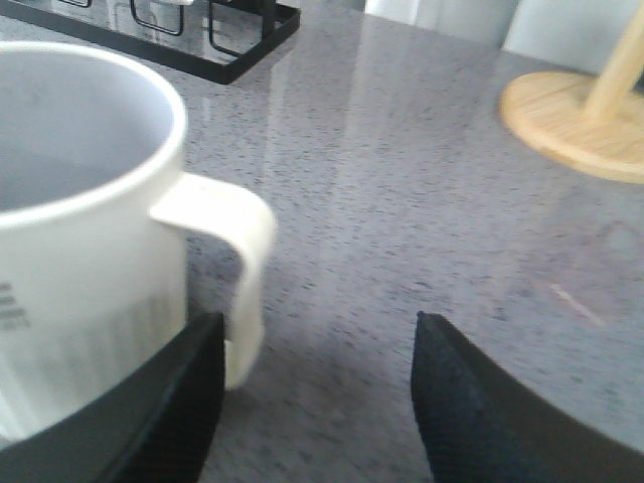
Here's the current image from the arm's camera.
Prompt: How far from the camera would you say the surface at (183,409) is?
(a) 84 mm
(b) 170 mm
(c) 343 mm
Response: a

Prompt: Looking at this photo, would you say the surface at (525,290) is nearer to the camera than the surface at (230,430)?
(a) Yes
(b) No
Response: b

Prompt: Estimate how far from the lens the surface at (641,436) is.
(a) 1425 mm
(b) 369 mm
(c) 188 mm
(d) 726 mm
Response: c

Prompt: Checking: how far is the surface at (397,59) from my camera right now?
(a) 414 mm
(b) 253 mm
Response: a

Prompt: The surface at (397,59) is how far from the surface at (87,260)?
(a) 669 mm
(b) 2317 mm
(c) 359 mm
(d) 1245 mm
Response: c

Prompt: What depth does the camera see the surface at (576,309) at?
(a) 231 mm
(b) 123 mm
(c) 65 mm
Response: a

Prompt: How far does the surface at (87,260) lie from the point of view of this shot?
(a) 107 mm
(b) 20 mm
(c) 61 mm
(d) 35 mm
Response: a

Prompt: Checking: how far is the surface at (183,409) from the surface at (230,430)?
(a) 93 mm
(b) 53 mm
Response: a

